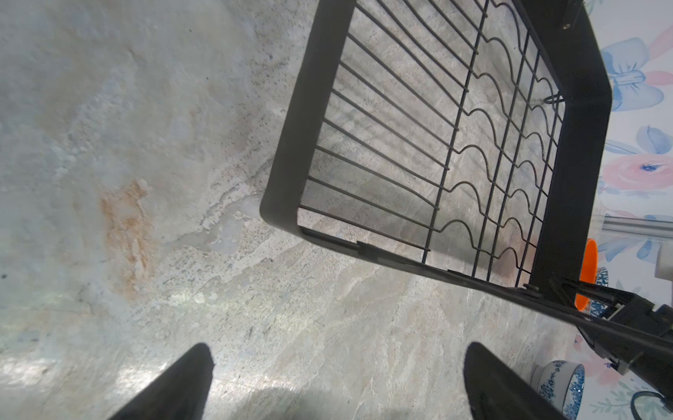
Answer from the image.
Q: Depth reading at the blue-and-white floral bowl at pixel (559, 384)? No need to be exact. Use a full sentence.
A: Seen from the camera, the blue-and-white floral bowl at pixel (559, 384) lies at a depth of 0.44 m.
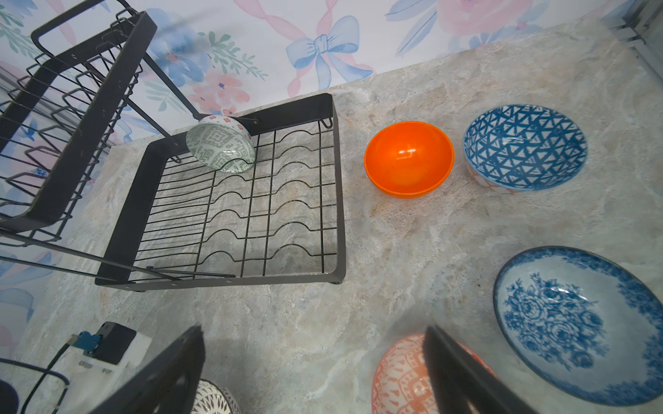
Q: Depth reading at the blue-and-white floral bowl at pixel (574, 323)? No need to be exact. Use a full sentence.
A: Seen from the camera, the blue-and-white floral bowl at pixel (574, 323) lies at a depth of 0.23 m.
